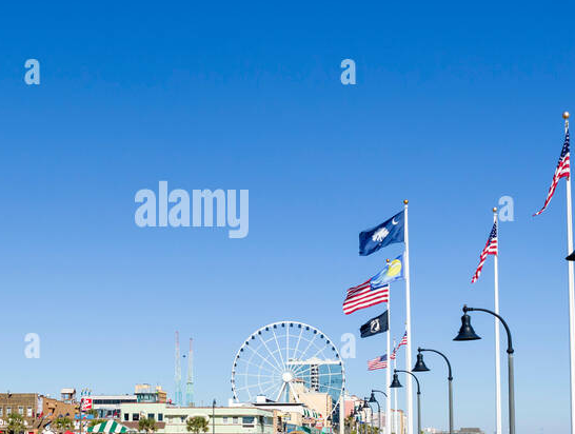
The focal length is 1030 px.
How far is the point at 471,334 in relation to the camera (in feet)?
87.5

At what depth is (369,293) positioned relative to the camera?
140 feet

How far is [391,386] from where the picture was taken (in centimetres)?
5102

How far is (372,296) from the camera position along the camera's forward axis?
42438 mm

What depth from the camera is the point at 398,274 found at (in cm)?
4352
